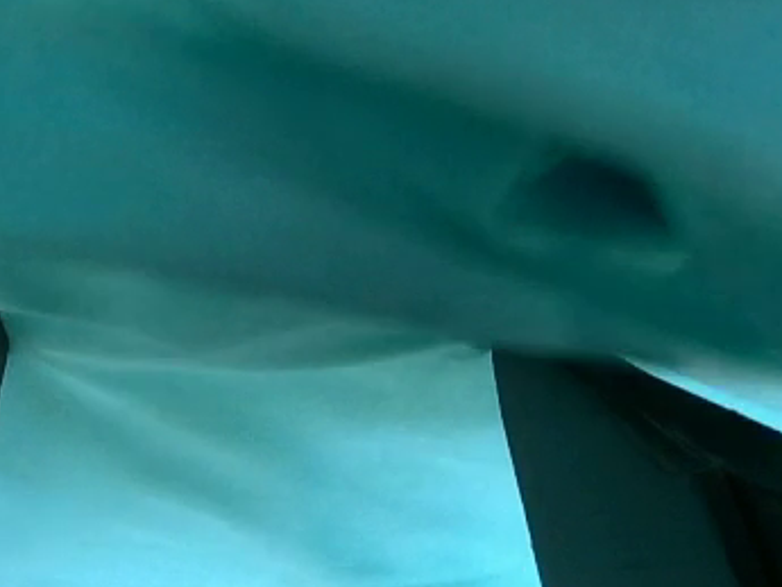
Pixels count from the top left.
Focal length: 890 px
Straight-line range from the fingertips to the fabric seen at <302, 35>: 6 cm.
